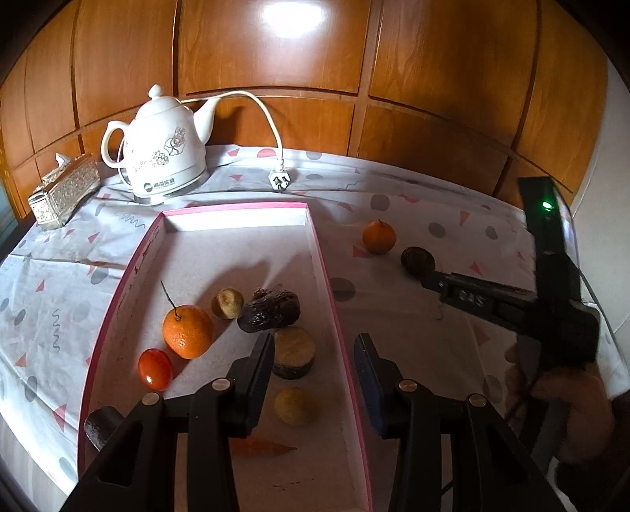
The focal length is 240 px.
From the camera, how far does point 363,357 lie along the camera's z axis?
9.9cm

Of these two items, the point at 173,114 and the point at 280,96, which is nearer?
the point at 173,114

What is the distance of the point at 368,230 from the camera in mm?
273

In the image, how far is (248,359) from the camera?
98 mm

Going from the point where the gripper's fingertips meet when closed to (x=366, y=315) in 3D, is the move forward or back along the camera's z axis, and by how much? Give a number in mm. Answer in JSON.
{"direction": "forward", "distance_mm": 84}

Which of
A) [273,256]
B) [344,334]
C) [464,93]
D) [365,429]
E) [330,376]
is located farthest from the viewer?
[464,93]

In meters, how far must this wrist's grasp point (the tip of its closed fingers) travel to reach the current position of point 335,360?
0.053

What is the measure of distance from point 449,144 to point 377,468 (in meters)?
0.564

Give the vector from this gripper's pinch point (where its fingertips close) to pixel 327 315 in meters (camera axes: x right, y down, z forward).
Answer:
(0.011, -0.002, 0.062)

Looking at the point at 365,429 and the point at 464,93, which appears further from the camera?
the point at 464,93

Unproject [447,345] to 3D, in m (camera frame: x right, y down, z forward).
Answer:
(0.129, 0.068, 0.200)

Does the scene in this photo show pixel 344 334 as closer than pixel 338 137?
Yes

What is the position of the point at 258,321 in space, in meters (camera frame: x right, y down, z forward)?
(-0.038, 0.032, 0.161)

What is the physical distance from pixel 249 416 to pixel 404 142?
0.523 m

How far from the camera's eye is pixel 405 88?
338 millimetres

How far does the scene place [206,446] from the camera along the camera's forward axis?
50 millimetres

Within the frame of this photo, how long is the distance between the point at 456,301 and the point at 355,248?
0.155 metres

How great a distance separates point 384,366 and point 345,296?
0.455ft

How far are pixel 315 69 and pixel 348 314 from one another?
17.01 inches

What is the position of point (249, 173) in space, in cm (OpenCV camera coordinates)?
(-11.6, -18.6, 40.6)

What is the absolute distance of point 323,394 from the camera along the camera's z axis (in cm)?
15.7

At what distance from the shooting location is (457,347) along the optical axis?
0.199 metres

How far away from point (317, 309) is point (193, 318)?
105mm

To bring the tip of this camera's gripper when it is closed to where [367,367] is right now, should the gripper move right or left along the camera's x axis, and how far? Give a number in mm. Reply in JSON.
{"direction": "right", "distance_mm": 22}

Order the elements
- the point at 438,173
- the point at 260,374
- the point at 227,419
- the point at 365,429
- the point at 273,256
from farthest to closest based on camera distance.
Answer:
the point at 438,173 → the point at 273,256 → the point at 365,429 → the point at 260,374 → the point at 227,419

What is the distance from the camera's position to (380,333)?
0.664ft

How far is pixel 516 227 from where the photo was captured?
356 millimetres
